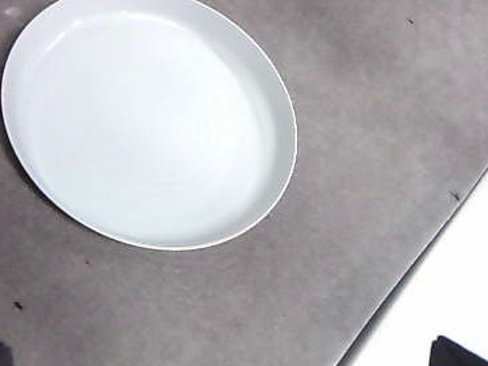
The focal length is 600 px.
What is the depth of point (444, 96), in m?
0.497
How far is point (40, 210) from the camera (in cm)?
34.3
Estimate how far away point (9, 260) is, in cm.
32.7
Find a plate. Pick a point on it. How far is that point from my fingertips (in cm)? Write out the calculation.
Where the fingertips would meet: pixel (228, 356), depth ≈ 12.3 cm
Plate: pixel (150, 118), depth ≈ 38.8 cm
Ahead = object depth − fingertip depth = 38.8 − 12.3 = 26.5 cm
Right of the fingertips ≈ -4.8 cm
Down from the fingertips ≈ -9.0 cm
Total distance = √(ahead² + right² + down²) = √(26.5² + (-4.8)² + (-9.0)²) = 28.4 cm
